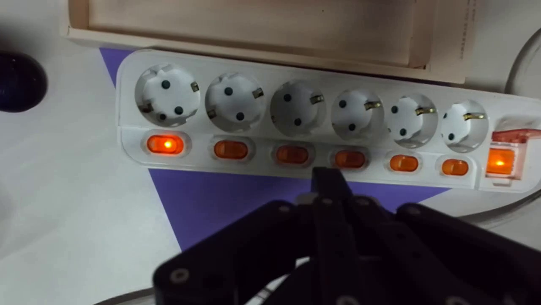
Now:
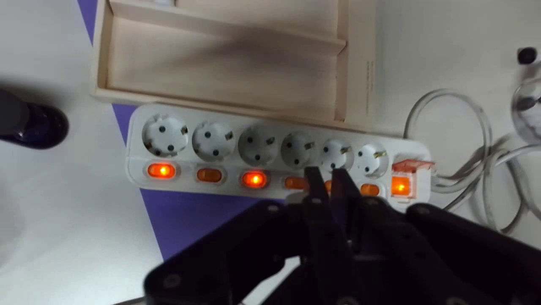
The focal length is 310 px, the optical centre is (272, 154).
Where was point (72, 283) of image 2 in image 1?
[76, 271]
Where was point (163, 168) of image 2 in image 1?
[167, 141]
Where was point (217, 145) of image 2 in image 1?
[242, 106]
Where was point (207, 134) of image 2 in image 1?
[227, 91]
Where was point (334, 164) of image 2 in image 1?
[405, 130]
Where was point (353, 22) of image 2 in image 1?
out of view
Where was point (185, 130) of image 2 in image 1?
[196, 87]
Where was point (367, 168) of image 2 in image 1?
[451, 135]
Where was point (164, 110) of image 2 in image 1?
[163, 59]
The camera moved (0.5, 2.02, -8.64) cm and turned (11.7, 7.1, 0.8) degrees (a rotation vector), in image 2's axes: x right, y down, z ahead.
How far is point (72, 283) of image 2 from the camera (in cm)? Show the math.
In image 1: (76, 271)
Lens distortion: small
Without the rotation = (76, 271) rotated by (-11.7, -7.1, -0.8) degrees = (-8, 372)
Parallax in y = 372 - 283 = 89 px
Pixels from centre = 372 - 154 = 218 px
Depth = (focal length * move down - pixels from centre * move ahead) / parallax = (310 * 2.02 - 218 * (-8.64)) / 89 = (626.2 - (-1883.52)) / 89 = 2509.72 / 89 = 28.2 cm
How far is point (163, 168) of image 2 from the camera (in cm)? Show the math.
In image 1: (167, 141)
Lens distortion: small
Without the rotation = (167, 141) rotated by (-11.7, -7.1, -0.8) degrees = (120, 208)
Parallax in x = 120 - 163 = -43 px
Pixels from centre = 120 - 272 = -152 px
Depth = (focal length * move right - pixels from centre * move ahead) / parallax = (310 * 0.5 - (-152) * (-8.64)) / (-43) = (155 - 1313.28) / (-43) = -1158.28 / (-43) = 26.9 cm
